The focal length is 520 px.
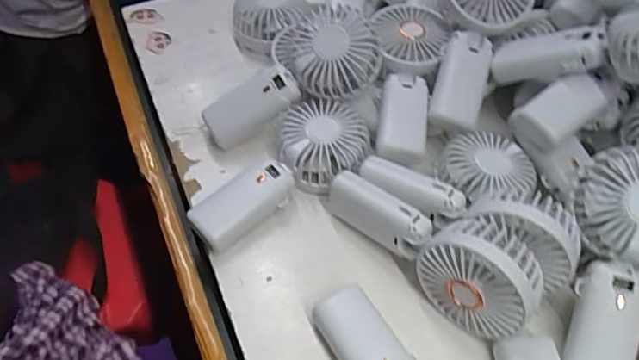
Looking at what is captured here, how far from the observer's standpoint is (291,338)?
1.312 feet

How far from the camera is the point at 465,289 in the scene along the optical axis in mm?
374

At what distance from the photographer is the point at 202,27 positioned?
2.070 feet

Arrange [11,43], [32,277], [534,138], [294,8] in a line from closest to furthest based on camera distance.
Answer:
[32,277] → [534,138] → [294,8] → [11,43]

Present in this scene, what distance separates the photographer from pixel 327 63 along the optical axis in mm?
477

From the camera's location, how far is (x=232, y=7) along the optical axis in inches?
23.98

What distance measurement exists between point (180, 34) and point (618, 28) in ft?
1.52

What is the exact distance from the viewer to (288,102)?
0.49m

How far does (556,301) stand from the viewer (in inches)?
16.20

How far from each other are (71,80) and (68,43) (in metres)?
0.06

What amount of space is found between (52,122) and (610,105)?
852 millimetres

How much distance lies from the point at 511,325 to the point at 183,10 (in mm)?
525

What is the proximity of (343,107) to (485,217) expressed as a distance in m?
0.17

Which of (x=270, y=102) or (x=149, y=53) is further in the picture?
(x=149, y=53)

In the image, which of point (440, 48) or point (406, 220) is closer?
point (406, 220)

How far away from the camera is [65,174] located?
948mm

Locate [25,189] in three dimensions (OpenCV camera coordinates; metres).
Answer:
(-0.449, 0.014, 0.790)

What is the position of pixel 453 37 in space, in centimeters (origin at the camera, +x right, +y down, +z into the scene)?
(12.6, -13.4, 48.7)

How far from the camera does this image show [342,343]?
1.211 ft

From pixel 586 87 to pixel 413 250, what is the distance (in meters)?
0.21

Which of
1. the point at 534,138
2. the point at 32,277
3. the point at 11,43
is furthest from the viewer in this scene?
the point at 11,43

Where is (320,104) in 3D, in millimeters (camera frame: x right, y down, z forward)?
(1, -74, 506)

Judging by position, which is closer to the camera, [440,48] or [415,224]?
[415,224]
